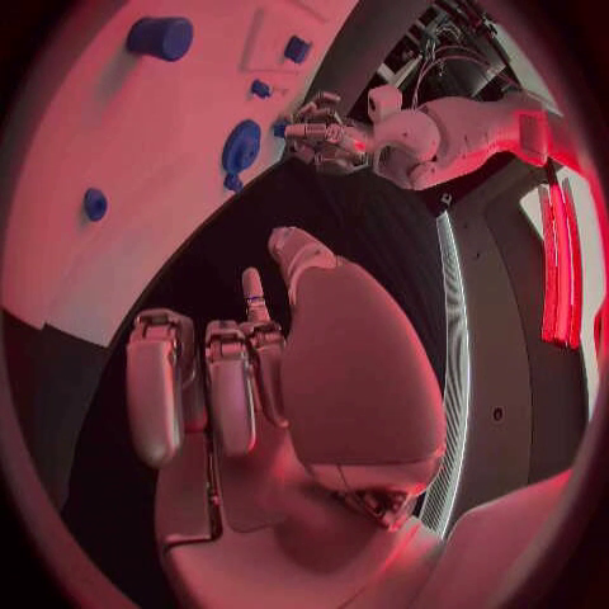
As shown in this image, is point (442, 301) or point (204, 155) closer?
point (204, 155)

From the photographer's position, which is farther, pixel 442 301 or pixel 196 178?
pixel 442 301

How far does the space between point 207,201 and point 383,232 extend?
1205 millimetres

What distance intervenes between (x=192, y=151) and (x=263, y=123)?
0.388ft

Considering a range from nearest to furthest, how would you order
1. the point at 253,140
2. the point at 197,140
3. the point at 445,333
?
the point at 197,140 < the point at 253,140 < the point at 445,333

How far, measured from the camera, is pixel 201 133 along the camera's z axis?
117 mm

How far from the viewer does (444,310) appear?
4.475 feet

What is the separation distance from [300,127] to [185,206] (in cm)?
17.5

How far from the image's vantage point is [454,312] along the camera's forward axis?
1311mm

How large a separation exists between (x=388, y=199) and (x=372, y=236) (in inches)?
23.08

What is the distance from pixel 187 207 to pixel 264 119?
0.462 ft

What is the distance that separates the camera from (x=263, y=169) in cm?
28.5

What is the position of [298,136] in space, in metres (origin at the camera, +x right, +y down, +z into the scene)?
(-0.002, -0.190, 0.201)

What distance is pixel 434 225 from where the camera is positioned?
1.850m

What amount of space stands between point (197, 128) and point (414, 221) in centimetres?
195.2

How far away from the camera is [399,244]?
46.52 inches

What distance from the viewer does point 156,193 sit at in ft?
0.374

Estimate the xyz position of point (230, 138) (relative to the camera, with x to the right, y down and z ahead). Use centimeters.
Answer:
(-7.9, -15.0, 15.3)

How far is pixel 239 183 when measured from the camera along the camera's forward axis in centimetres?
20.8

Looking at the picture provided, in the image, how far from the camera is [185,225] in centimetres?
18.8

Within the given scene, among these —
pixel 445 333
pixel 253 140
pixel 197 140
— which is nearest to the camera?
pixel 197 140

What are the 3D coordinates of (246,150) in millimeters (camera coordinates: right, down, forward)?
(-64, -149, 172)

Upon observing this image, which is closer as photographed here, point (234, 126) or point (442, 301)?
point (234, 126)
